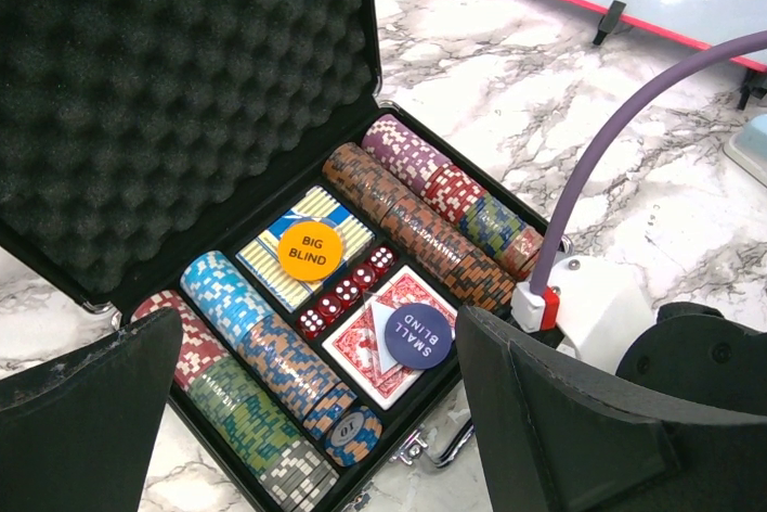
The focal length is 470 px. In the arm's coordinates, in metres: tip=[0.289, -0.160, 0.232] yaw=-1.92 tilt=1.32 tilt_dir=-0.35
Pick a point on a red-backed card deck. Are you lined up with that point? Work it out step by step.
Red-backed card deck: pixel (356, 347)
Going straight down, the gripper lands at: (330, 402)
Offset right in the picture ≈ 0.018 m
Offset up in the picture ≈ 0.042 m
Picture right, in the arm's axes = (cos(yaw), sin(yaw)) = (cos(-1.92), sin(-1.92)) = (-0.342, -0.940)
Picture up, in the arm's axes = (-sin(yaw), cos(yaw)) = (0.940, -0.342)
Move = offset right × picture right + offset up × picture up = 0.018 × (-0.342, -0.940) + 0.042 × (0.940, -0.342) = (0.033, -0.031) m
Target = tip + move = (0.289, -0.160) + (0.033, -0.031) = (0.322, -0.191) m
Distance to move = √(0.033² + (-0.031)²) = 0.045 m
Lined up (within 0.02 m)? 0.045 ≥ 0.02, so no
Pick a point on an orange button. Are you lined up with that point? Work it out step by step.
Orange button: pixel (311, 247)
Going straight down, the gripper lands at: (330, 402)
Offset right in the picture ≈ -0.016 m
Offset up in the picture ≈ 0.113 m
Picture right, in the arm's axes = (cos(yaw), sin(yaw)) = (cos(-1.92), sin(-1.92)) = (-0.342, -0.940)
Picture up, in the arm's axes = (-sin(yaw), cos(yaw)) = (0.940, -0.342)
Move = offset right × picture right + offset up × picture up = -0.016 × (-0.342, -0.940) + 0.113 × (0.940, -0.342) = (0.112, -0.024) m
Target = tip + move = (0.289, -0.160) + (0.112, -0.024) = (0.401, -0.184) m
Distance to move = √(0.112² + (-0.024)²) = 0.115 m
Lined up (within 0.02 m)? 0.115 ≥ 0.02, so no
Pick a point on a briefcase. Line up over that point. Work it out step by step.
Briefcase: pixel (124, 125)
Going straight down, the gripper lands at: (330, 402)
Offset right in the picture ≈ -0.123 m
Offset up in the picture ≈ 0.146 m
Picture right, in the arm's axes = (cos(yaw), sin(yaw)) = (cos(-1.92), sin(-1.92)) = (-0.342, -0.940)
Picture up, in the arm's axes = (-sin(yaw), cos(yaw)) = (0.940, -0.342)
Move = offset right × picture right + offset up × picture up = -0.123 × (-0.342, -0.940) + 0.146 × (0.940, -0.342) = (0.179, 0.066) m
Target = tip + move = (0.289, -0.160) + (0.179, 0.066) = (0.468, -0.094) m
Distance to move = √(0.179² + 0.066²) = 0.191 m
Lined up before moving (within 0.02 m)? 0.191 ≥ 0.02, so no
